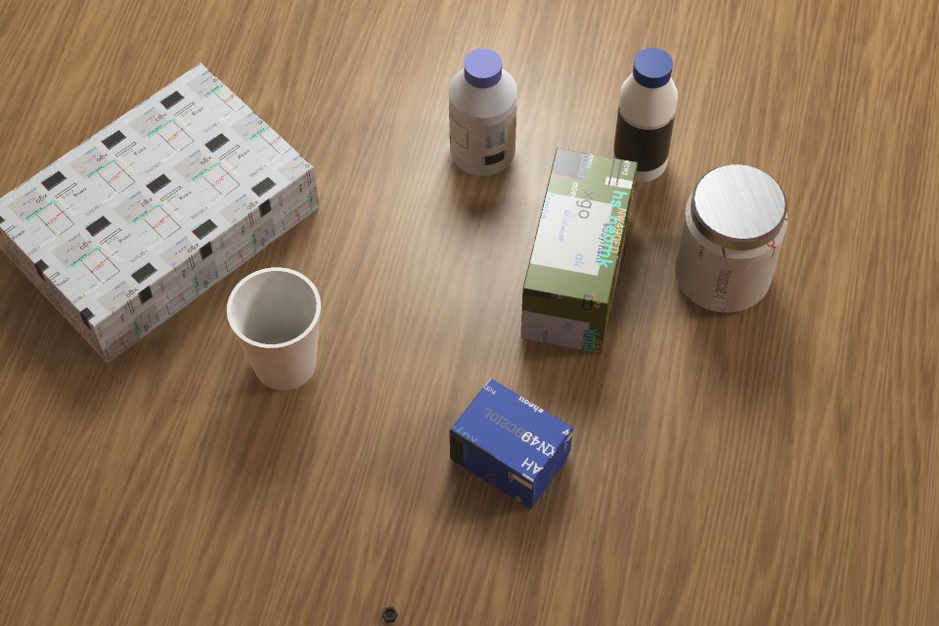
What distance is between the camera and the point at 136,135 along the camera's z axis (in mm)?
1349

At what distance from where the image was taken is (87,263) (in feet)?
4.221

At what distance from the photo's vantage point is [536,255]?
1.268m

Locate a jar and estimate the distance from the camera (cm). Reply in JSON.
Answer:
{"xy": [731, 238], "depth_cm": 124.1}

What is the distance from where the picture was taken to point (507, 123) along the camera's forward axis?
1.350 metres

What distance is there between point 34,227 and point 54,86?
7.66 inches

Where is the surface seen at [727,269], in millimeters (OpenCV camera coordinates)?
(195, -33, 1269)

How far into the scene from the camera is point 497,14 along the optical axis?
1488 millimetres

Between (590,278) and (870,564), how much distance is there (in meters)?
0.293

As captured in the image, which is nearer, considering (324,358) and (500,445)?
(500,445)

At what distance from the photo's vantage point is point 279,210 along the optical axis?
1.339m

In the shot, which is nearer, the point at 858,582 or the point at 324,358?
the point at 858,582

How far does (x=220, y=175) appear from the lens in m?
1.328

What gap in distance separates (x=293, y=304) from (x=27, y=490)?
24.2 cm

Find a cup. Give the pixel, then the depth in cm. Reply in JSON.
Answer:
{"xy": [276, 321], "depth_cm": 129.8}

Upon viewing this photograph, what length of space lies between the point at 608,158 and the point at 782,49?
0.249m

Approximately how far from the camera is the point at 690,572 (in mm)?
1217

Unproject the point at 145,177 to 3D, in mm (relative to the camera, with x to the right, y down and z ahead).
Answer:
(-257, -107, 1328)
